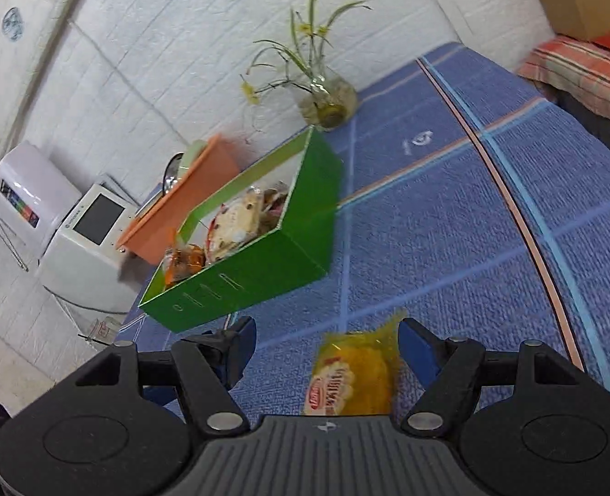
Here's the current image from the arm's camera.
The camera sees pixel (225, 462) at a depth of 5 centimetres.
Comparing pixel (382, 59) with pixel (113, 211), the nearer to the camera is pixel (382, 59).
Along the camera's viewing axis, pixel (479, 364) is 7 centimetres out.
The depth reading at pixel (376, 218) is 32 centimetres.
